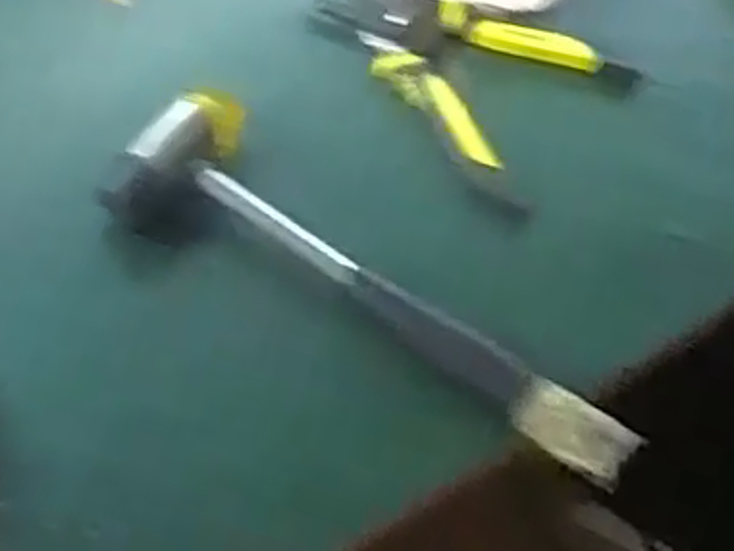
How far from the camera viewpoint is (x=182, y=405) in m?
0.501

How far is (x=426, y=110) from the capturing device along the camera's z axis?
56.3 centimetres

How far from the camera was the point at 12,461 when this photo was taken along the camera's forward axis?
0.470 meters

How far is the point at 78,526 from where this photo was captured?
0.478 metres

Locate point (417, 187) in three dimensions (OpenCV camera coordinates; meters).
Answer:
(0.024, -0.043, 0.551)

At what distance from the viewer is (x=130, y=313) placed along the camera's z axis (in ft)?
1.652

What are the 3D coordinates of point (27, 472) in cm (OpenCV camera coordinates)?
(-14.2, 8.2, 47.1)

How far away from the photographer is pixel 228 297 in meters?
0.512

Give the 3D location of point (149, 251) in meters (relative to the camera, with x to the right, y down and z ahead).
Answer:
(-0.101, -0.011, 0.518)

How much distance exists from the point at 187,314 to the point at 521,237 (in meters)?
0.161

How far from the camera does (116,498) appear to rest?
488 millimetres

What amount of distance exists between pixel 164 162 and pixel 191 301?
0.213 ft

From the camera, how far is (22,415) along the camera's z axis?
47.9 centimetres

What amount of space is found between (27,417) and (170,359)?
66 mm

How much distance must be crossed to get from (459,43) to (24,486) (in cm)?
30.7

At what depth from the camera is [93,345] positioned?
49.5cm
